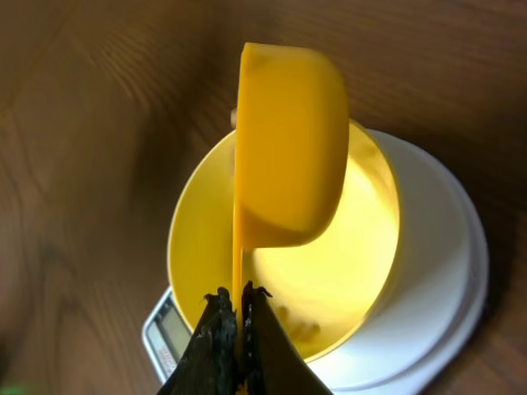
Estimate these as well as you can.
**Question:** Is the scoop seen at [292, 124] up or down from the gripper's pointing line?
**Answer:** Up

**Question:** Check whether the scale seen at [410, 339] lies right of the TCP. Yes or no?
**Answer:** Yes

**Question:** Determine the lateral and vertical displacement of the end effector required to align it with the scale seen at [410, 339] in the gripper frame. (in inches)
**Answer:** Right: 3.1 in and down: 1.9 in

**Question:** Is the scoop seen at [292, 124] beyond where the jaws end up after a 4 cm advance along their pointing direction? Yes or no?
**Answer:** No

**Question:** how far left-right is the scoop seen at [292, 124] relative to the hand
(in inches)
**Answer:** Right: 0.6 in

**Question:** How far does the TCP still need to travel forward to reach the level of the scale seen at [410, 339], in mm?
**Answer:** 41 mm

